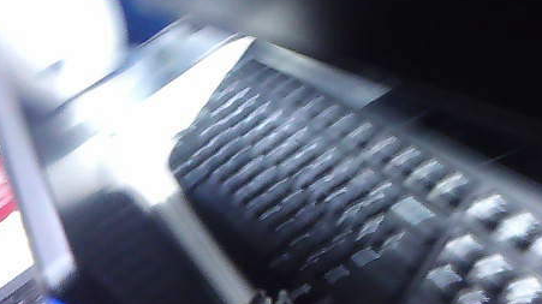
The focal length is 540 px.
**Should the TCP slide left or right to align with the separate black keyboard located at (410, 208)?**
Right

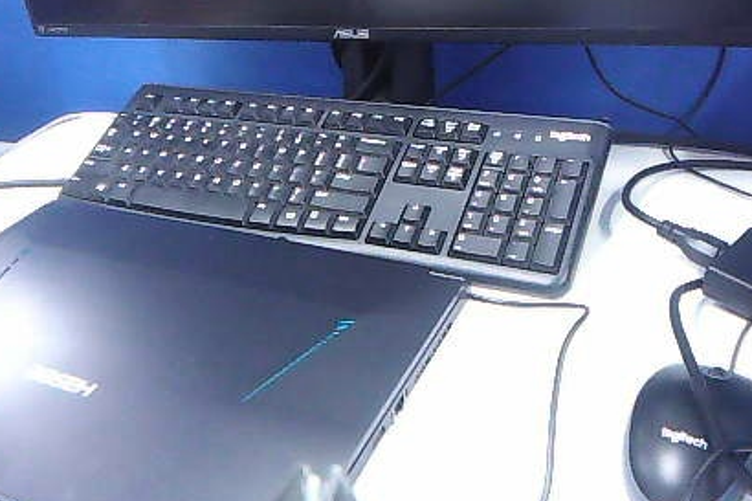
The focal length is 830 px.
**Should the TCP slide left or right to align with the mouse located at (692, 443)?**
Right

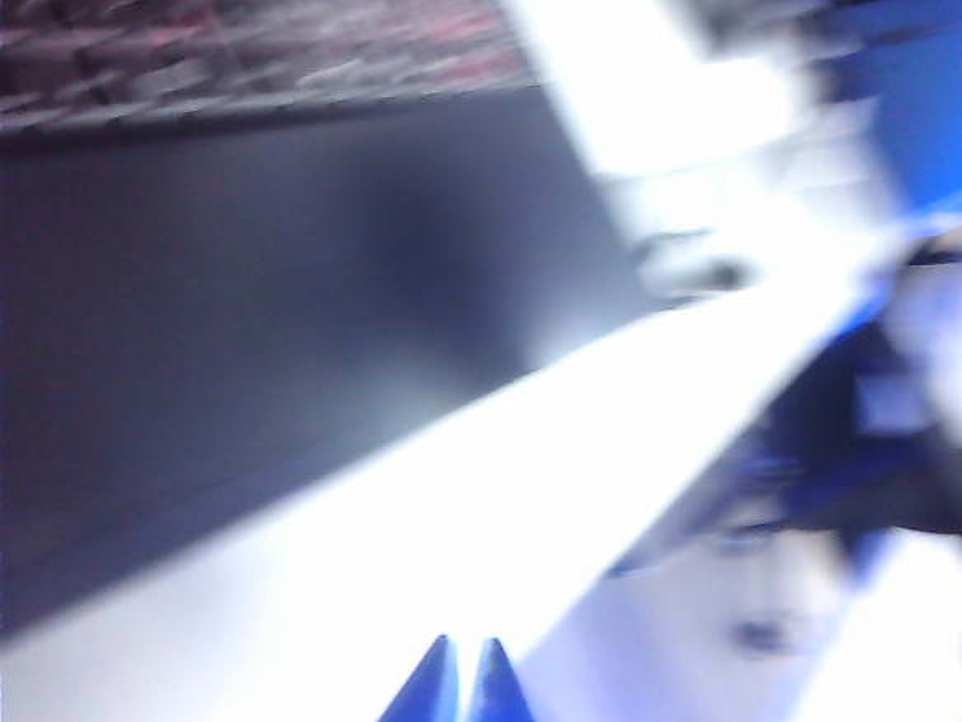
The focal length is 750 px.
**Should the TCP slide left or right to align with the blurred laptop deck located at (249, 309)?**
Left

